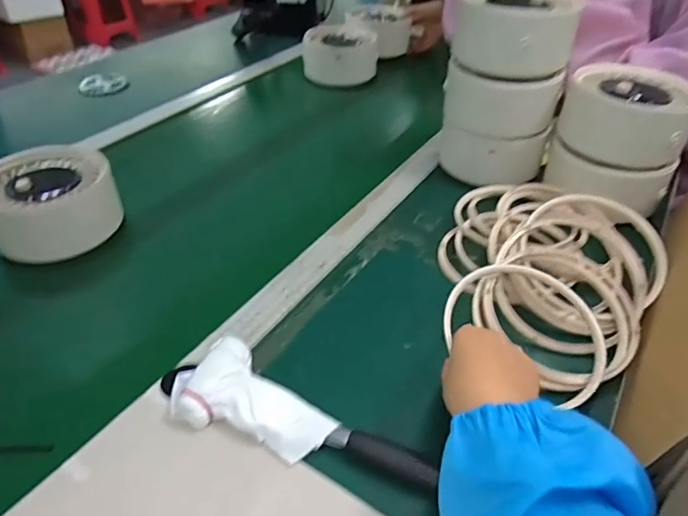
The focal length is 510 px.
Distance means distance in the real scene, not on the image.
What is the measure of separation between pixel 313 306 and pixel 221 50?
2.800 feet

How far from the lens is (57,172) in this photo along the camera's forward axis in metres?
0.588

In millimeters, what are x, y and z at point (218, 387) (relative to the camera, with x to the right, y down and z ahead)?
(-100, 103, 403)

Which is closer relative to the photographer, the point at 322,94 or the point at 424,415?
the point at 424,415

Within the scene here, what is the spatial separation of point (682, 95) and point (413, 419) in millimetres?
480

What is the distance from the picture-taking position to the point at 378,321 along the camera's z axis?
0.496 meters

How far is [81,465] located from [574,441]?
1.121 feet

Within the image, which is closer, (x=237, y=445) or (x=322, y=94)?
(x=237, y=445)

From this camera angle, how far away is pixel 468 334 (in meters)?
0.373

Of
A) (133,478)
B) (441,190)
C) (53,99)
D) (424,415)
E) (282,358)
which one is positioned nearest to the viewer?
(133,478)

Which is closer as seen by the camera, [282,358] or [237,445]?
[237,445]

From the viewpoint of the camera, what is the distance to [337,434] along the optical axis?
0.384m

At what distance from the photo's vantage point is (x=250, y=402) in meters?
0.388

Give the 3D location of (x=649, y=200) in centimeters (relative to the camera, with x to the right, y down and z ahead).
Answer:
(36.7, -7.0, 61.0)

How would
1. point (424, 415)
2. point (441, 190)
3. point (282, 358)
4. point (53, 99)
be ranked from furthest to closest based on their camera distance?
1. point (53, 99)
2. point (441, 190)
3. point (282, 358)
4. point (424, 415)

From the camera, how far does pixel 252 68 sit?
1028 millimetres

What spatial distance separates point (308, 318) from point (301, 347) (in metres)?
0.036

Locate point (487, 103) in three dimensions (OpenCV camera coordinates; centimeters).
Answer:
(17.9, -19.2, 63.3)

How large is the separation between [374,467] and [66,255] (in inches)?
17.29

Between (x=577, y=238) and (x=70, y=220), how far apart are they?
0.575 meters

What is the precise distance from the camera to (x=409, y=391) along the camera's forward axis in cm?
43.7

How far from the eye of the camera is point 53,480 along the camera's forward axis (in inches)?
14.35

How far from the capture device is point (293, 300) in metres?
0.520
